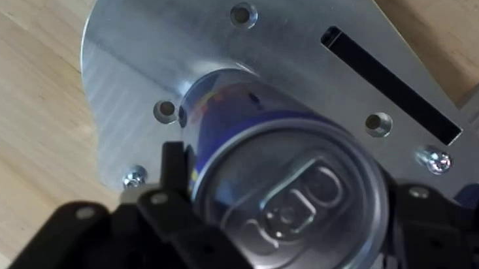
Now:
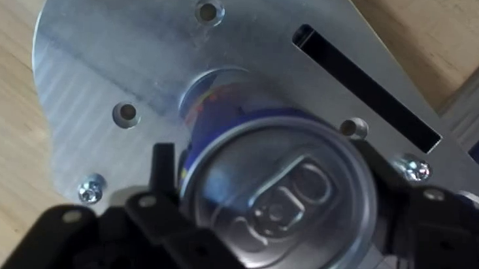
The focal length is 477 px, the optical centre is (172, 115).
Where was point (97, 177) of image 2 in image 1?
[139, 168]
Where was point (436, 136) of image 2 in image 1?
[456, 129]
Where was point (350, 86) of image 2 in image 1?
[375, 83]
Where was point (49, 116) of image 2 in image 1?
[95, 113]
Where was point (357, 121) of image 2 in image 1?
[382, 115]
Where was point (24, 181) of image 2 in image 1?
[71, 172]
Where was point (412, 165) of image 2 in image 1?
[434, 156]
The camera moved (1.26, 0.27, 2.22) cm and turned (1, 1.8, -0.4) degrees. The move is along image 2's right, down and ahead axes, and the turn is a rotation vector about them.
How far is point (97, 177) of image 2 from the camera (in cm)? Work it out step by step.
Match in image 1: (139, 168)
Lens distortion: small
Corrected for the turn = (139, 168) rotated by (-1, -1.8, 0.4) degrees = (123, 176)
Parallax in x = 123 - 97 = 26 px
Pixels from centre = 123 - 172 = -49 px
Depth = (focal length * move right - pixels from centre * move ahead) / parallax = (477 * 1.26 - (-49) * 2.22) / 26 = (601.02 - (-108.78)) / 26 = 709.8 / 26 = 27.3 cm
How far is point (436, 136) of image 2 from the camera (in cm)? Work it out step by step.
Match in image 1: (456, 129)
Lens distortion: small
Corrected for the turn = (456, 129) rotated by (-1, -1.8, 0.4) degrees = (436, 139)
Parallax in y = 139 - 136 = 3 px, too small to triangulate
Depth by eye ≈ 25.6 cm
